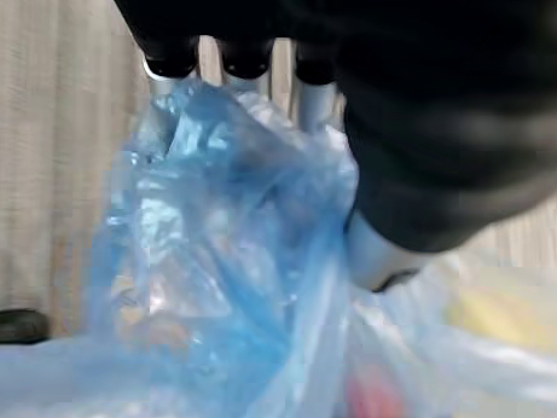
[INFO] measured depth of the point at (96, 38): 61.8 centimeters
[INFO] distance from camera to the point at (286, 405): 9.2 centimeters
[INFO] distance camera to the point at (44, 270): 55.8 centimeters
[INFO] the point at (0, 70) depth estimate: 55.2 centimeters
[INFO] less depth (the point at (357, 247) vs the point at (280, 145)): the point at (357, 247)
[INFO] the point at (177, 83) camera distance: 13.6 centimeters
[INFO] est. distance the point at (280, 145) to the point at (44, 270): 55.1 centimeters
